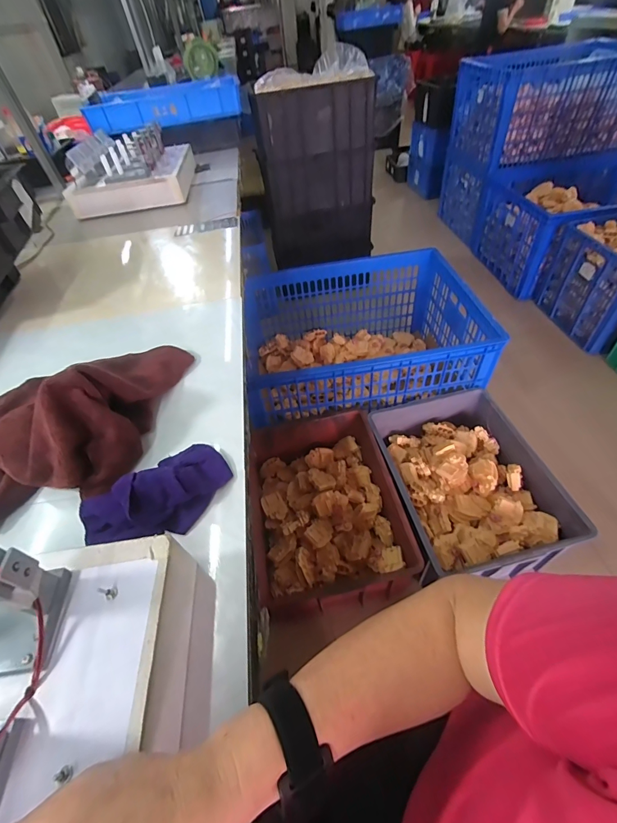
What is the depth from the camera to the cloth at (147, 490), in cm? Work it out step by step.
Opposite edges: (84, 537), (232, 471)
Physical size parallel to the image plane: about 18.0 cm
Apparent size = sqrt((232 - 84)^2 + (537 - 471)^2) = 162 px
Focal length: about 360 px
Distance = focal length * physical size / apparent size = 360 * 18.0 / 162 = 40.0 cm
